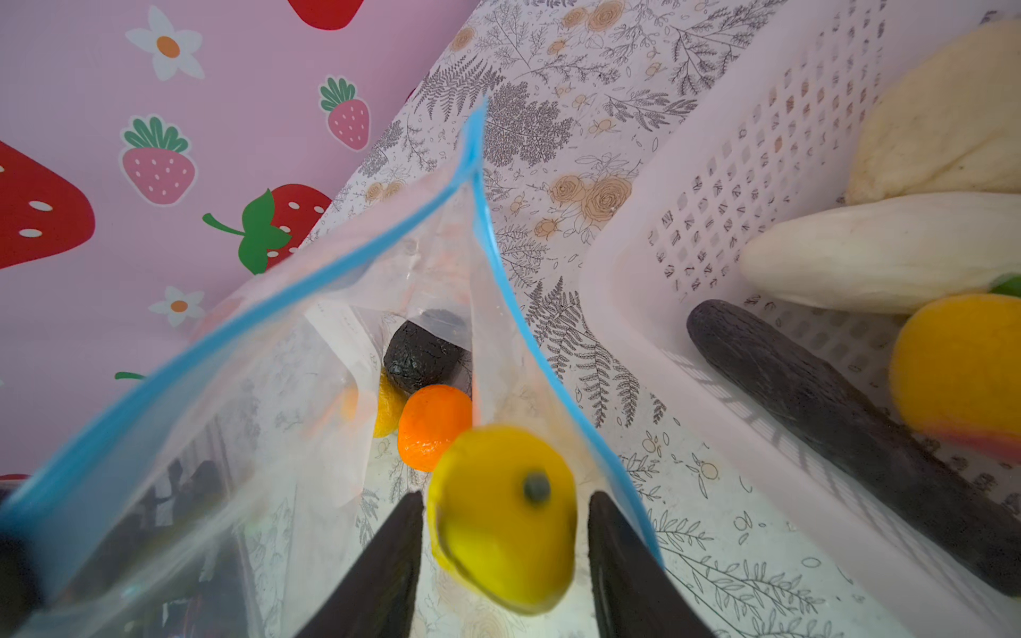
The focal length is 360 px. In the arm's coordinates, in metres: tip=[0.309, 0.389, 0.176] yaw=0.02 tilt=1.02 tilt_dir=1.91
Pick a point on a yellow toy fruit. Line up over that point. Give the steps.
Yellow toy fruit: at (501, 506)
Where the gripper would land: (500, 514)
Error right in the picture ~ 0.004 m
Error up in the picture ~ 0.002 m
Picture right, in the arm's axes = (cos(yaw), sin(yaw)) = (cos(0.02), sin(0.02)) = (1.000, 0.020)
Picture up, in the arm's axes = (-sin(yaw), cos(yaw)) = (-0.020, 1.000)
Move = error right * picture right + error up * picture up = 0.004 * (1.000, 0.020) + 0.002 * (-0.020, 1.000) = (0.004, 0.002) m
Goal = tip + move = (0.309, 0.389) + (0.004, 0.002) = (0.313, 0.391) m
Distance to move = sqrt(0.004**2 + 0.002**2) = 0.004 m
Lined up already (within 0.02 m)? 0.004 < 0.02, so yes
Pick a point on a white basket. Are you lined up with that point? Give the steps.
White basket: at (753, 165)
Where the gripper would land: (500, 514)
Error right in the picture ~ 0.107 m
Error up in the picture ~ 0.149 m
Picture right, in the arm's axes = (cos(yaw), sin(yaw)) = (cos(0.02), sin(0.02)) = (1.000, 0.020)
Picture up, in the arm's axes = (-sin(yaw), cos(yaw)) = (-0.020, 1.000)
Move = error right * picture right + error up * picture up = 0.107 * (1.000, 0.020) + 0.149 * (-0.020, 1.000) = (0.104, 0.151) m
Goal = tip + move = (0.309, 0.389) + (0.104, 0.151) = (0.413, 0.540) m
Distance to move = sqrt(0.104**2 + 0.151**2) = 0.183 m
Lined up (within 0.02 m)? 0.183 >= 0.02, so no
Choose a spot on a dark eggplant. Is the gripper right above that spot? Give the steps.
Dark eggplant: at (785, 377)
Where the gripper would land: (500, 514)
Error right in the picture ~ 0.096 m
Error up in the picture ~ 0.052 m
Picture right, in the arm's axes = (cos(yaw), sin(yaw)) = (cos(0.02), sin(0.02)) = (1.000, 0.020)
Picture up, in the arm's axes = (-sin(yaw), cos(yaw)) = (-0.020, 1.000)
Move = error right * picture right + error up * picture up = 0.096 * (1.000, 0.020) + 0.052 * (-0.020, 1.000) = (0.095, 0.054) m
Goal = tip + move = (0.309, 0.389) + (0.095, 0.054) = (0.404, 0.443) m
Distance to move = sqrt(0.095**2 + 0.054**2) = 0.109 m
Lined up (within 0.02 m)? 0.109 >= 0.02, so no
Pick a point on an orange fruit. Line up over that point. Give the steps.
Orange fruit: at (437, 408)
Where the gripper would land: (500, 514)
Error right in the picture ~ -0.113 m
Error up in the picture ~ 0.062 m
Picture right, in the arm's axes = (cos(yaw), sin(yaw)) = (cos(0.02), sin(0.02)) = (1.000, 0.020)
Picture up, in the arm's axes = (-sin(yaw), cos(yaw)) = (-0.020, 1.000)
Move = error right * picture right + error up * picture up = -0.113 * (1.000, 0.020) + 0.062 * (-0.020, 1.000) = (-0.114, 0.060) m
Goal = tip + move = (0.309, 0.389) + (-0.114, 0.060) = (0.195, 0.449) m
Distance to move = sqrt((-0.114)**2 + 0.060**2) = 0.129 m
Lined up already (within 0.02 m)? 0.129 >= 0.02, so no
